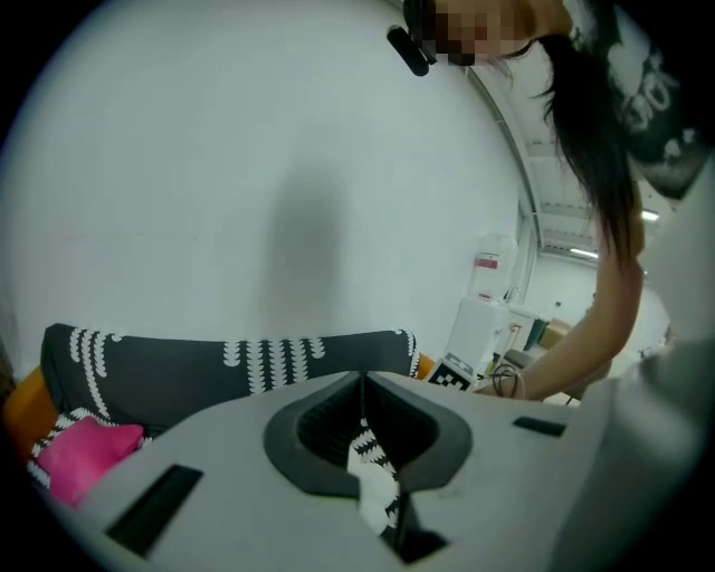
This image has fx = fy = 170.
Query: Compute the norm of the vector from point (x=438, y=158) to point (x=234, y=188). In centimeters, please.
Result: approx. 92.2 cm
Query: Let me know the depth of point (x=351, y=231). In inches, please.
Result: approx. 22.3 in
